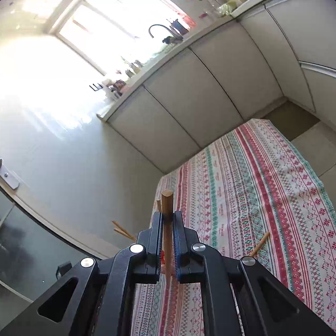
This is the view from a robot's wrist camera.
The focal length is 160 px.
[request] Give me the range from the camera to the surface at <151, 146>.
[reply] Roughly 127.1 cm.
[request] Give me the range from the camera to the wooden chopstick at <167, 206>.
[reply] Roughly 11.2 cm.
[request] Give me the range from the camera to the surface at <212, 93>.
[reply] Roughly 97.2 cm.
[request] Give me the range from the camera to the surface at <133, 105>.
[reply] Roughly 107.0 cm.
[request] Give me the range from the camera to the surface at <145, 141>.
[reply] Roughly 124.6 cm.
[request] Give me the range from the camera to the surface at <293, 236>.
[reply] Roughly 24.1 cm.
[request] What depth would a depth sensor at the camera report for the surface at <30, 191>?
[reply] Roughly 48.9 cm from the viewpoint.
